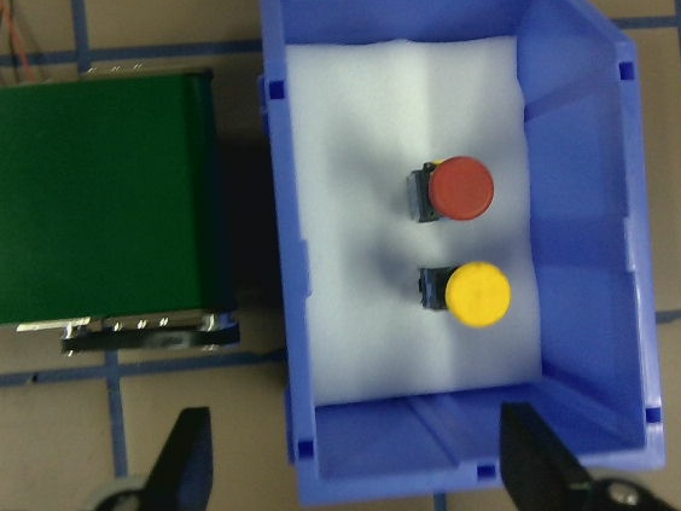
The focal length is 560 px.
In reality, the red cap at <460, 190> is four centimetres wide.
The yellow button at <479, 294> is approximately four centimetres in width.
